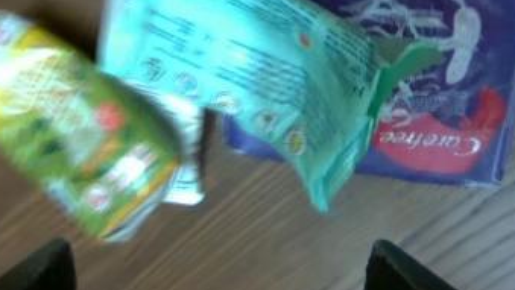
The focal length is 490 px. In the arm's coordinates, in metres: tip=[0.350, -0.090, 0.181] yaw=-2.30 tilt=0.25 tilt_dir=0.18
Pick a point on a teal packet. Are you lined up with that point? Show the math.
Teal packet: pixel (227, 43)
Spot straight below the gripper: (273, 98)
Offset right in the picture ≈ -0.019 m
Offset up in the picture ≈ 0.022 m
Picture right, in the arm's axes = (cos(yaw), sin(yaw)) = (cos(-2.30), sin(-2.30)) = (-0.666, -0.746)
Picture up, in the arm's axes = (-sin(yaw), cos(yaw)) = (0.746, -0.666)
Move = offset right × picture right + offset up × picture up = -0.019 × (-0.666, -0.746) + 0.022 × (0.746, -0.666) = (0.029, 0.000) m
Target = tip + move = (0.350, -0.090) + (0.029, 0.000) = (0.379, -0.090) m
Distance to move = √(0.029² + 0.000²) = 0.029 m
Lined up (within 0.02 m)? 0.029 ≥ 0.02, so no
